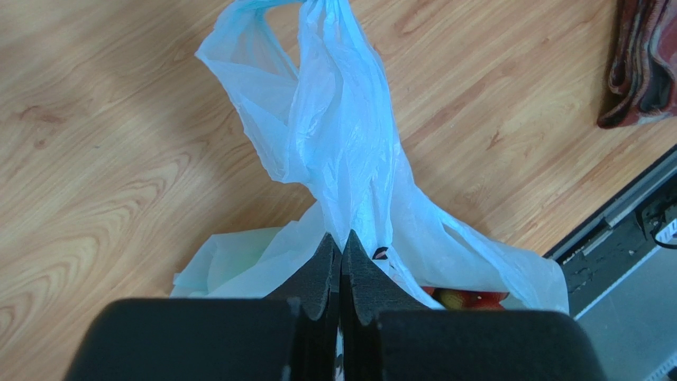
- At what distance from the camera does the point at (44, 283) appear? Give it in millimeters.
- Approximately 275 millimeters.
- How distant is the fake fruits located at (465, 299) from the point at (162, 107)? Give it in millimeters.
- Approximately 303 millimeters.
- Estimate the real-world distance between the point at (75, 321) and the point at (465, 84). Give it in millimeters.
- Approximately 418 millimeters.
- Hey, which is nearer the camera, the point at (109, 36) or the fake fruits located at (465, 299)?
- The point at (109, 36).
